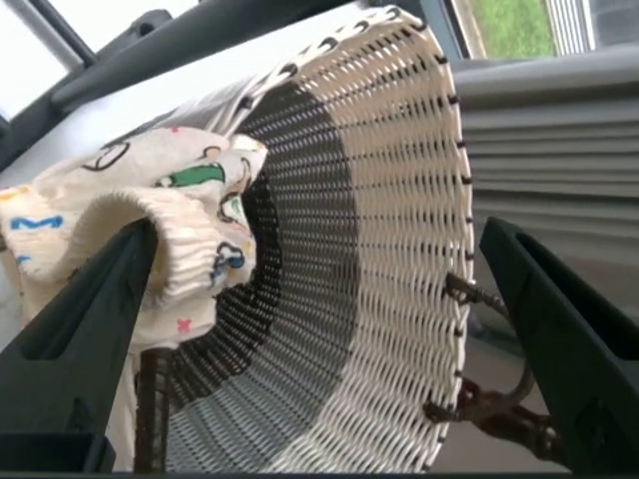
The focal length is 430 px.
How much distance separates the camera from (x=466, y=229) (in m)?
0.438

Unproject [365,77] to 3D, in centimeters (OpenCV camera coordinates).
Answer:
(4.4, -16.1, 43.1)

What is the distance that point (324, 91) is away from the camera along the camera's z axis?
457mm

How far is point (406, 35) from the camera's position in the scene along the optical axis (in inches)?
15.15

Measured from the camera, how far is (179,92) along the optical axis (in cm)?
65.8

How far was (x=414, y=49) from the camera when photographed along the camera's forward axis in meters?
0.393

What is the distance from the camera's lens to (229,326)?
65.9cm

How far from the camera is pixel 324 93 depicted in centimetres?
46.1

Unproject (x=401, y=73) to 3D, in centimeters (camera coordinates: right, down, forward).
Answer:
(7.7, -16.0, 42.1)

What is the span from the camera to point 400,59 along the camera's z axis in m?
0.405

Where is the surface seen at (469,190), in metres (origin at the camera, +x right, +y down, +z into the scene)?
(0.142, -0.047, 0.427)

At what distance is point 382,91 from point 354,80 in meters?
0.030

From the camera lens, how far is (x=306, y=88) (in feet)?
1.479
